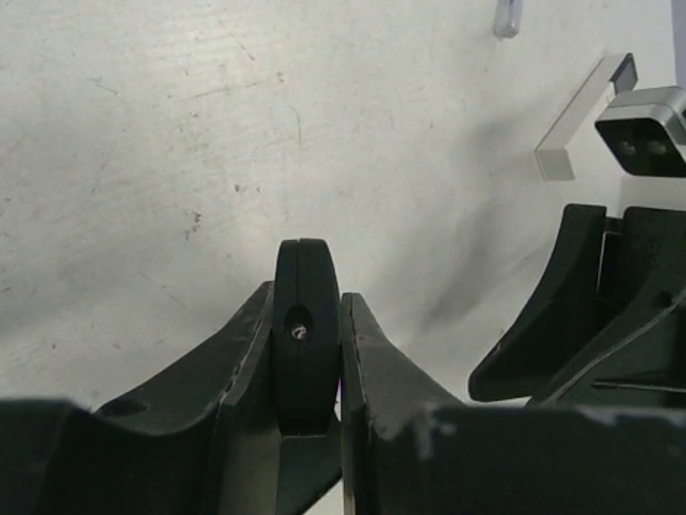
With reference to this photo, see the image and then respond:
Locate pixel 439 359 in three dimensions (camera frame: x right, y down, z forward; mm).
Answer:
(61, 64, 368)

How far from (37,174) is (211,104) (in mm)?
76

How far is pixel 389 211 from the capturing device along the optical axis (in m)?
0.323

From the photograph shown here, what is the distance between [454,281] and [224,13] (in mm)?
216

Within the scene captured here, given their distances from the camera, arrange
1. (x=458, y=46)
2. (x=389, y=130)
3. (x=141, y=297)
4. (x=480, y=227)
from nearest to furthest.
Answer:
(x=141, y=297) < (x=389, y=130) < (x=458, y=46) < (x=480, y=227)

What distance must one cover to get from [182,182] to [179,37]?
0.058m

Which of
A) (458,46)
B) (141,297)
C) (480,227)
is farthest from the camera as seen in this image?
(480,227)

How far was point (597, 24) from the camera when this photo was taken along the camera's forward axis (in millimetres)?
494

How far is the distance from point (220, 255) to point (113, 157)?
0.061m

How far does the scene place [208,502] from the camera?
0.194ft

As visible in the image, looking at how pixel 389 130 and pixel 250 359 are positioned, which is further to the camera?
pixel 389 130

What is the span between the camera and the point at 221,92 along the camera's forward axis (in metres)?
0.242

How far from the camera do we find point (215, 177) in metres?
0.243

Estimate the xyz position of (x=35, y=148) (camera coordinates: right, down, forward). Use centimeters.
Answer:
(-10.5, -3.7, 19.3)

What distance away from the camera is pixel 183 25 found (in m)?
0.227

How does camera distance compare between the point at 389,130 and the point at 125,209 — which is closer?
the point at 125,209

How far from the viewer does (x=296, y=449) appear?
0.285 meters

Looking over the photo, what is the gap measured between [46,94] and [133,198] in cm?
4.8

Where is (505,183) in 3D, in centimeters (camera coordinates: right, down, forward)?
(11.4, -5.2, 40.6)

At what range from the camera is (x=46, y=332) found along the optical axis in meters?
0.201

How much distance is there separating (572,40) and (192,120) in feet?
1.180

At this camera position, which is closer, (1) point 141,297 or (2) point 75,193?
(2) point 75,193

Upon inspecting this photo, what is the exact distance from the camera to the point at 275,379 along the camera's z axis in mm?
109
